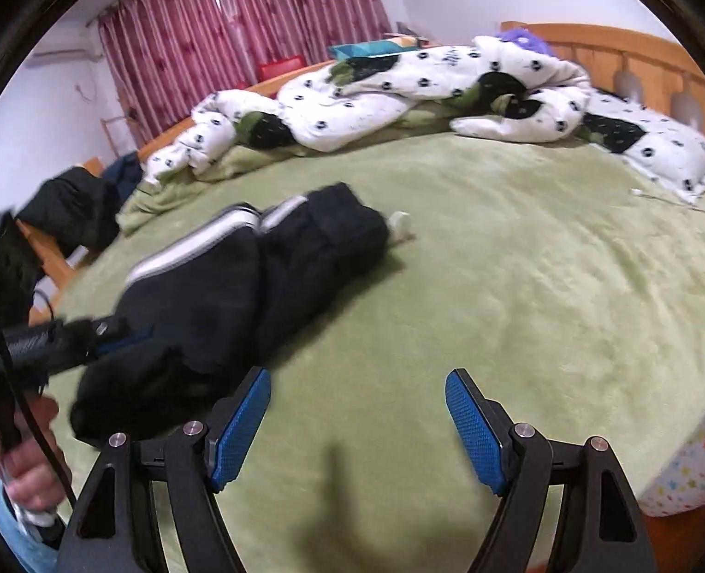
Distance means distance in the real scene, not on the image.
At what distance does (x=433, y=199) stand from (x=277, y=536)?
37.5 centimetres

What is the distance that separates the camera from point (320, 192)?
0.993 ft

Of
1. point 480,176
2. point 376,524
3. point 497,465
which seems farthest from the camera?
point 480,176

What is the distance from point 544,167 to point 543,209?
0.158 metres

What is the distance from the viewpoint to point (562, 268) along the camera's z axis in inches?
7.87

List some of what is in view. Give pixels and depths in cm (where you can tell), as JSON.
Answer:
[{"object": "green bed cover", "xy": [514, 279], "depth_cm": 20.8}, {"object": "black pants", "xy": [242, 279]}, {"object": "white patterned quilt", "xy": [399, 95], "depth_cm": 55.8}]

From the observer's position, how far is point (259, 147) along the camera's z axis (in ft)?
2.227

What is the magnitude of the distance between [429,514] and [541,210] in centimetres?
31.7

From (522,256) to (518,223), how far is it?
0.189 feet

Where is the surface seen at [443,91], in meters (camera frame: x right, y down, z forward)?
(0.203, -0.445, 0.509)

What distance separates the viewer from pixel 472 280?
0.222 m

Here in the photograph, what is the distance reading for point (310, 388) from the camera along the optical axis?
19.2cm

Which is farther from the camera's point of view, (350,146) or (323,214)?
(350,146)

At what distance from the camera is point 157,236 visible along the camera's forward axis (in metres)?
0.600

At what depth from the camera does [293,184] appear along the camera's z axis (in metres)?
0.528

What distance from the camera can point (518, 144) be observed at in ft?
1.463

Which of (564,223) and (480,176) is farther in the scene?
(480,176)

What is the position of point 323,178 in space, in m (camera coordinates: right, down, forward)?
(-0.055, -0.203, 0.506)
